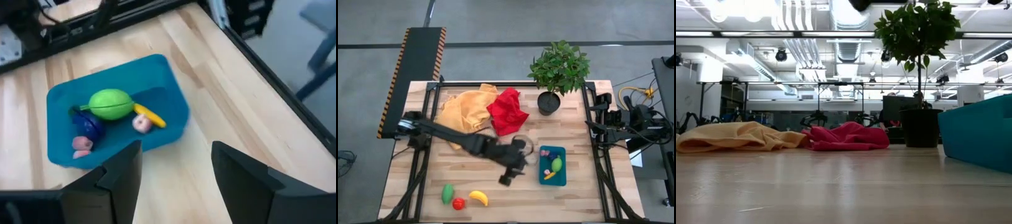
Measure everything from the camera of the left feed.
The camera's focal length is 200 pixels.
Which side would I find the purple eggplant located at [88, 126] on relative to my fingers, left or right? left
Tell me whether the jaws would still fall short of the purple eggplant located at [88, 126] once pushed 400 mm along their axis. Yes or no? no
